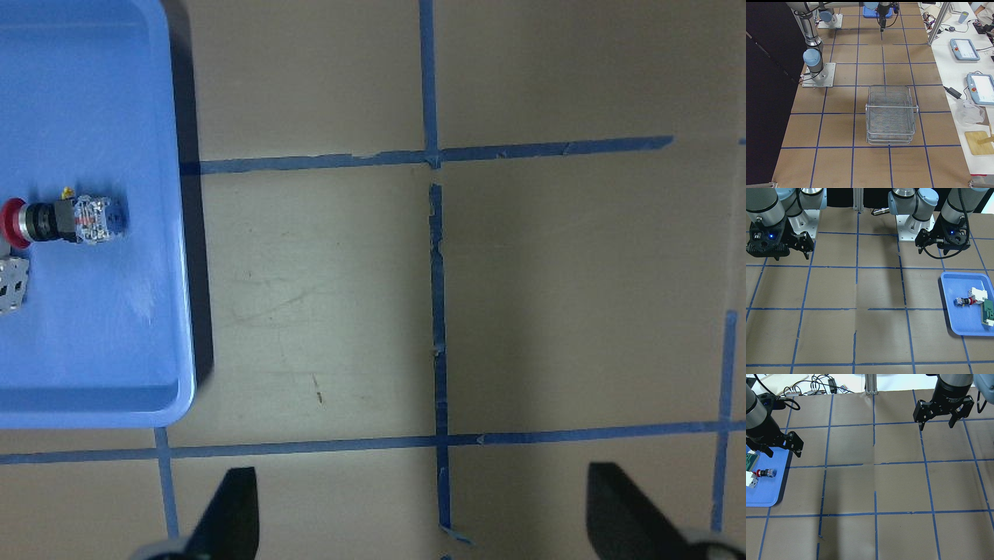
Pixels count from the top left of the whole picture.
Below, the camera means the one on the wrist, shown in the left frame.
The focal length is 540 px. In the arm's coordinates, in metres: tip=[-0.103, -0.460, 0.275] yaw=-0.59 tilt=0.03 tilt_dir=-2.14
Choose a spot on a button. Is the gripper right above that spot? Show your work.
Button: at (64, 218)
Spot straight below the gripper: (394, 302)
Offset right in the image ≈ -0.243 m
Offset up in the image ≈ 0.074 m
Image right, in the arm's axes = (cos(yaw), sin(yaw)) = (cos(-0.59), sin(-0.59)) = (0.831, -0.556)
Image up, in the arm's axes = (-sin(yaw), cos(yaw)) = (0.556, 0.831)
Move = offset right · image right + offset up · image up = -0.243 · (0.831, -0.556) + 0.074 · (0.556, 0.831) = (-0.161, 0.197) m
New position = tip + move = (-0.103, -0.460) + (-0.161, 0.197) = (-0.264, -0.263) m
Length of the move = √((-0.161)² + 0.197²) = 0.254 m
Lined up (within 0.02 m)? 0.254 ≥ 0.02, so no
